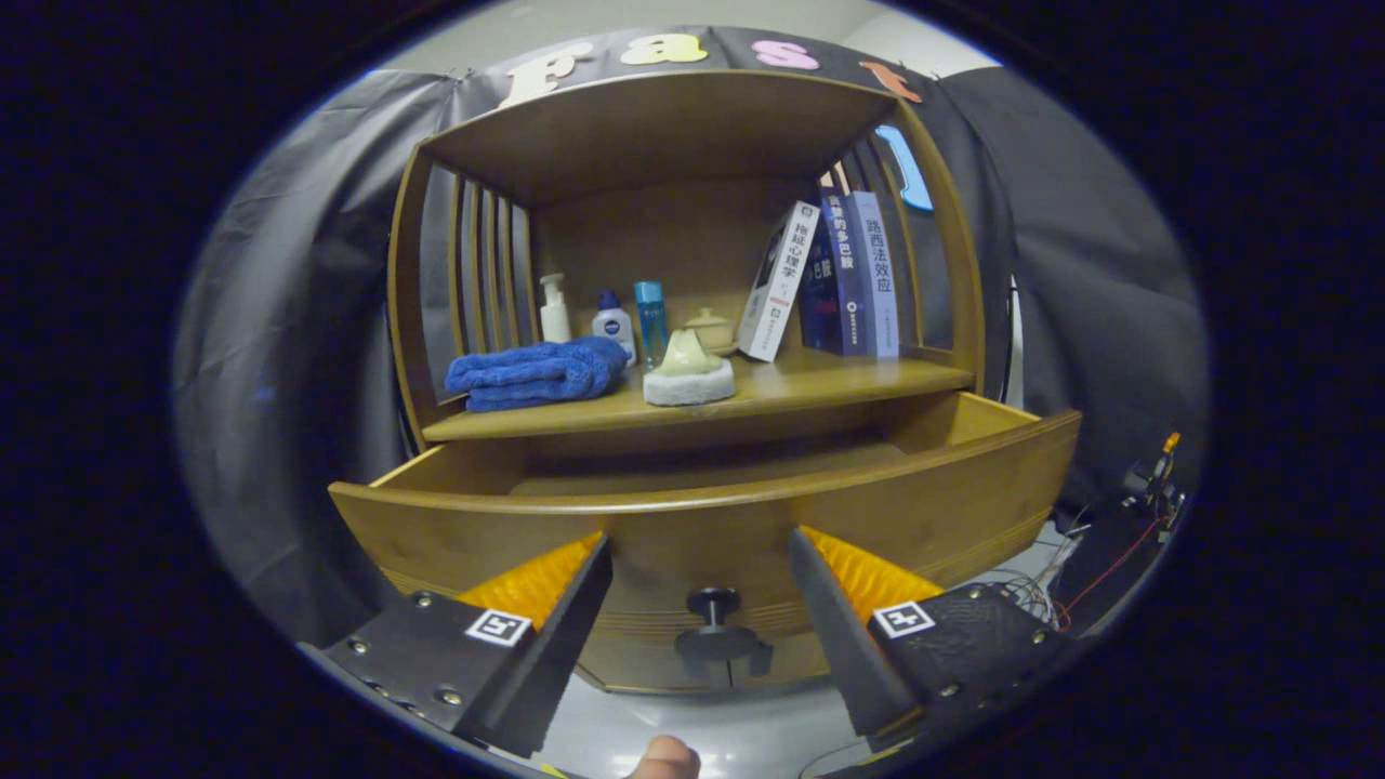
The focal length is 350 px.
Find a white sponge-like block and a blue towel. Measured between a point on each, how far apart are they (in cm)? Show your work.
White sponge-like block: pixel (695, 387), depth ≈ 26.3 cm
Blue towel: pixel (536, 374), depth ≈ 30.1 cm
Offset in the image plane ≈ 14.9 cm
Depth offset = 30.1 - 26.3 = 3.8 cm
Distance = √(offset in the image plane² + depth offset²) = √(14.9² + 3.8²) = 15.4 cm
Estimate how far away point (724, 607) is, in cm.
14.4
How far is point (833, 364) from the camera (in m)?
0.385
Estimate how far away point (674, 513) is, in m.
0.144
